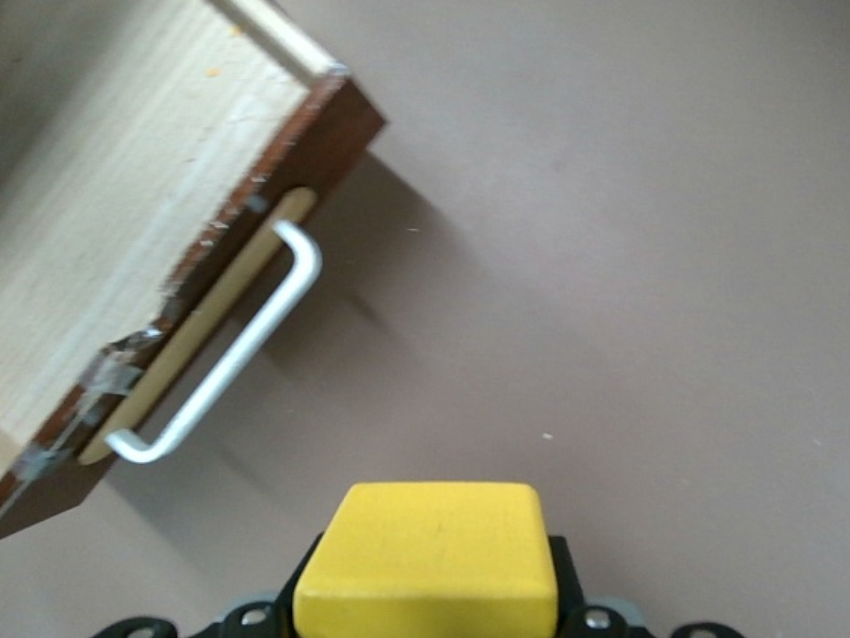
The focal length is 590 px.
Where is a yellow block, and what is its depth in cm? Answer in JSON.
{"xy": [428, 590], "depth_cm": 10.7}
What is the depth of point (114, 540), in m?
0.499
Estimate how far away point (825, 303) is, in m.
0.409
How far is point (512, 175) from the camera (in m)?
0.438
